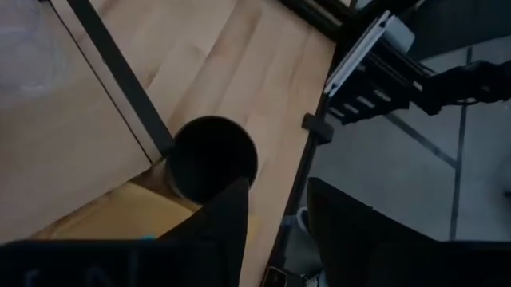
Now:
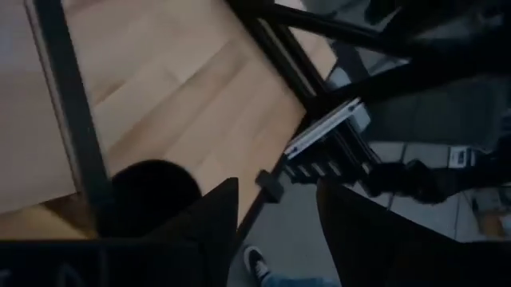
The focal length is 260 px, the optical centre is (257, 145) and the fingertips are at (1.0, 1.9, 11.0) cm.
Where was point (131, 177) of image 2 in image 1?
[189, 134]
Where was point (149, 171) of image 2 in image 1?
[204, 126]
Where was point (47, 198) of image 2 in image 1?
[130, 176]
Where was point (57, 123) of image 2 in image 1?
[118, 113]
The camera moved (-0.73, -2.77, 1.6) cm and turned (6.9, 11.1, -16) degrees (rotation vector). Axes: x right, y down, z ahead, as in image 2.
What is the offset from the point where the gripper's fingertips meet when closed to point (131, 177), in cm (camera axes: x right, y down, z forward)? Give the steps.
In image 1: (189, 134)
Lens distortion: small
Corrected for the turn = (189, 134) rotated by (-6.9, -11.1, 16) degrees = (134, 138)
Disparity in y = 138 − 177 = -39 px
Pixels from centre = 138 − 145 = -7 px
Depth = (focal length × move down − pixels from centre × move ahead) / disparity = (260 × (-2.77) − (-7) × 1.6) / (-39) = (-720.2 − (-11.2)) / (-39) = -709 / (-39) = 18.2 cm
Right of the camera = (x − centre x) × depth / focal length = (131 − 257) × 18.2 / 260 = -8.8 cm
Down from the camera = (y − centre y) × depth / focal length = (177 − 145) × 18.2 / 260 = 2.2 cm
From the fingertips = (right, down, depth) − fingertips = (-8.8, 2.2, 18.2) − (1.0, 1.9, 11.0) = (-9.8, 0.3, 7.2) cm
Would the fingertips close on that exact spot? no
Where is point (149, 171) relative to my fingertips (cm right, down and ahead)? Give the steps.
In image 1: (204, 126)
Lens distortion: small
Corrected for the turn = (204, 126) rotated by (-6.9, -11.1, 16) degrees = (153, 135)
Disparity in y = 135 − 171 = -36 px
Pixels from centre = 135 − 145 = -10 px
Depth = (focal length × move down − pixels from centre × move ahead) / disparity = (260 × (-2.77) − (-10) × 1.6) / (-36) = (-720.2 − (-16)) / (-36) = -704.2 / (-36) = 19.6 cm
Right of the camera = (x − centre x) × depth / focal length = (149 − 257) × 19.6 / 260 = -8.1 cm
Down from the camera = (y − centre y) × depth / focal length = (171 − 145) × 19.6 / 260 = 2.0 cm
From the fingertips = (right, down, depth) − fingertips = (-8.1, 2.0, 19.6) − (1.0, 1.9, 11.0) = (-9.1, 0.1, 8.6) cm
Would the fingertips close on that exact spot? no
